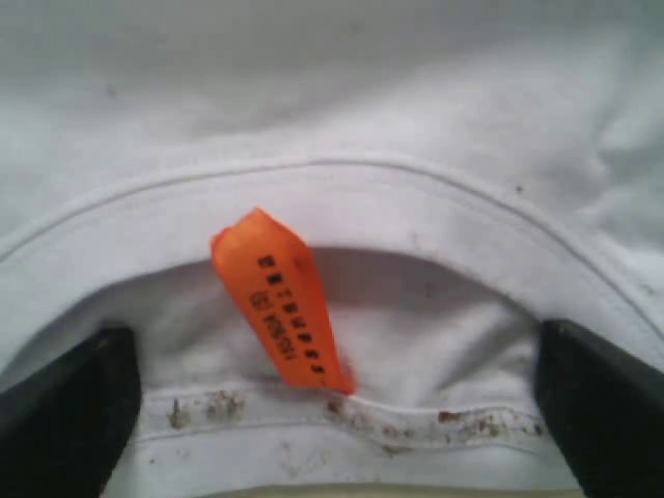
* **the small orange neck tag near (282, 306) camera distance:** 109 millimeters
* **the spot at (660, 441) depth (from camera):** 79 millimeters
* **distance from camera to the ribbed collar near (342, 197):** 110 millimeters
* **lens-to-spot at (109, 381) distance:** 106 millimeters
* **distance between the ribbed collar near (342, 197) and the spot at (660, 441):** 69 millimeters
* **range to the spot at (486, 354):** 118 millimeters
